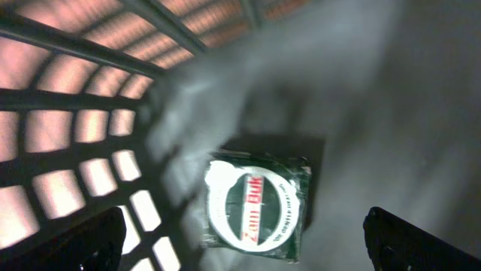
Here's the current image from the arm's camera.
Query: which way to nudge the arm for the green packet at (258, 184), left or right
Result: right
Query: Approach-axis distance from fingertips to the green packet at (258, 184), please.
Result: roughly 5.0cm
